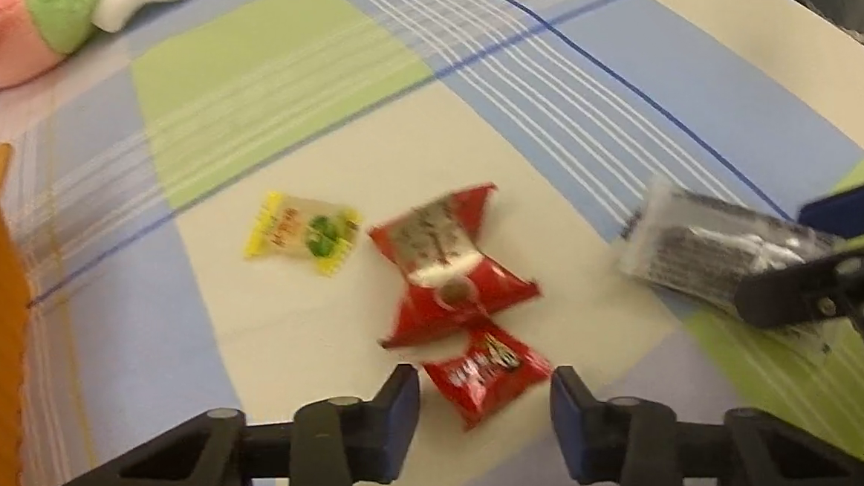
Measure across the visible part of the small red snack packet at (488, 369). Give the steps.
Real span ≈ 2.3 cm
Opposite edges: (469, 341), (511, 401)
Apparent span = √((511 - 469)² + (401 - 341)²) = 73 px
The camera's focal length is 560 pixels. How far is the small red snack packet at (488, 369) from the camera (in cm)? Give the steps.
Distance from the camera = focal length × real span / apparent span = 560 × 2.3 / 73 = 17.6 cm
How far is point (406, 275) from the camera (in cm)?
17.1
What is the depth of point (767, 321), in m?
0.161
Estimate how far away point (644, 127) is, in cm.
24.4
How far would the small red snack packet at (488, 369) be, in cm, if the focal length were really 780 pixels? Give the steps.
Distance from the camera = focal length × real span / apparent span = 780 × 2.3 / 73 = 24.6 cm
